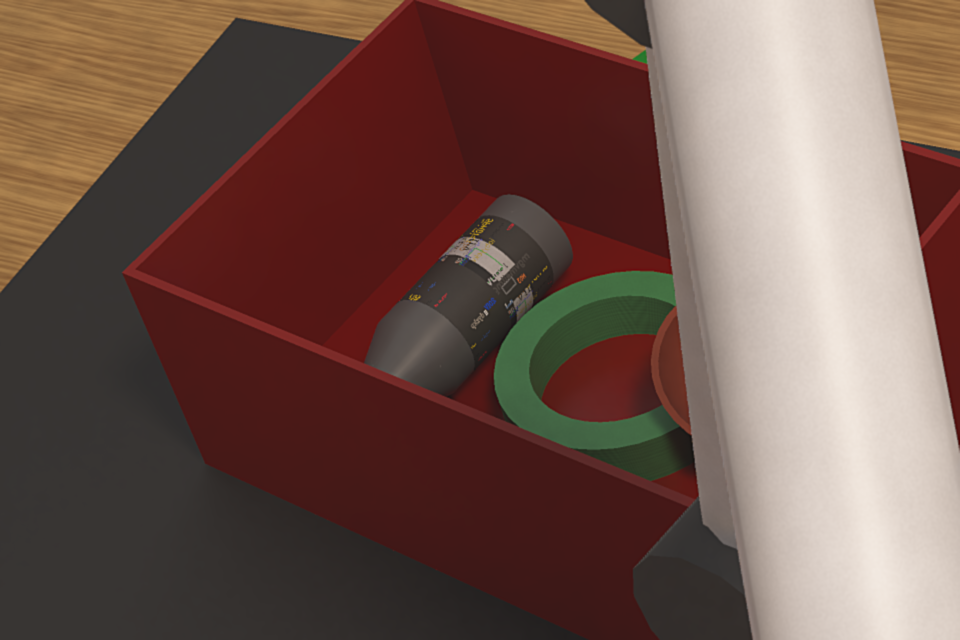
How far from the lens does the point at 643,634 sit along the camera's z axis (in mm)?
1084

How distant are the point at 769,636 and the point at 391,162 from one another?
2.265 feet

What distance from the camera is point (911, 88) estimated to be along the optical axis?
2.29 meters

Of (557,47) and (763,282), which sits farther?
(557,47)

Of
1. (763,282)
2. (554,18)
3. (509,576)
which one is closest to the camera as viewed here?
(763,282)

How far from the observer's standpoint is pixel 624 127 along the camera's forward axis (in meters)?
1.22

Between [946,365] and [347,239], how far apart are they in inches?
11.76

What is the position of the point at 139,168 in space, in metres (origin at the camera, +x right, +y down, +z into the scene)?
(-0.173, -0.077, 1.406)

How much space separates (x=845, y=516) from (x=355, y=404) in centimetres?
52.5

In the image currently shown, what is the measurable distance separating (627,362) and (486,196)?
0.14m

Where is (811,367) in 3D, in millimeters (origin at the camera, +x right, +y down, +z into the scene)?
(73, 10, 605)

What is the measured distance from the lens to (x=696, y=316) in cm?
75.9

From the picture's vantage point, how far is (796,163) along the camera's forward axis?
615 millimetres

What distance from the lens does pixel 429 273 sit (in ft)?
4.03

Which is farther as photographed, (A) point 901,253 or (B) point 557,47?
(B) point 557,47

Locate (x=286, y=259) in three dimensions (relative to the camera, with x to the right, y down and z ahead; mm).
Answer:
(-87, -27, 1236)

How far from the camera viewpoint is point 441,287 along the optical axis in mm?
1216

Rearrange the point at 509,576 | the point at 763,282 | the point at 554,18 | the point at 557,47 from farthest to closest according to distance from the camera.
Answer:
the point at 554,18 > the point at 557,47 > the point at 509,576 > the point at 763,282

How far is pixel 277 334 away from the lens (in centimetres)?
111.0

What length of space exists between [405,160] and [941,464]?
69.6cm

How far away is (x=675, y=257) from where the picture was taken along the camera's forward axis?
2.466ft

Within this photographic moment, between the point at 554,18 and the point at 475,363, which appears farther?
the point at 554,18

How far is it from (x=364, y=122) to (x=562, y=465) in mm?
274
